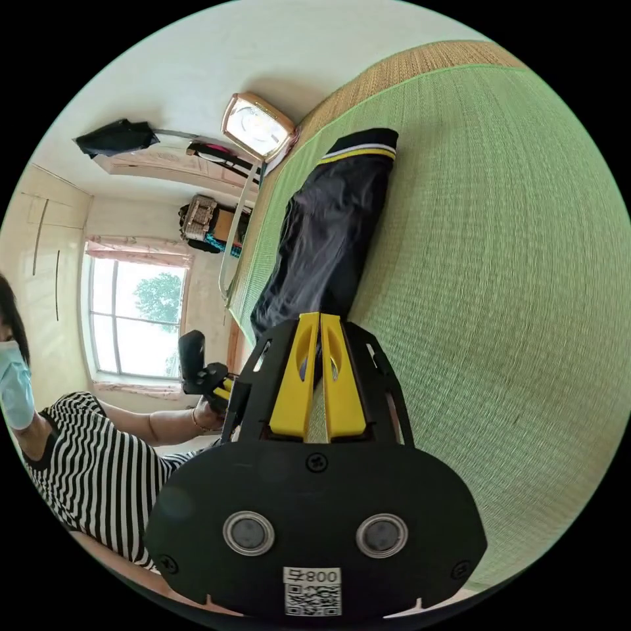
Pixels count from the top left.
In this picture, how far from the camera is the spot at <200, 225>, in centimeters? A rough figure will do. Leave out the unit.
198
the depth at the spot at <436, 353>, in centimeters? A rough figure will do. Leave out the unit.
15
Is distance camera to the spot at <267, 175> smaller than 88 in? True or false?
True.
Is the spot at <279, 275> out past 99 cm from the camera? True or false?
False.
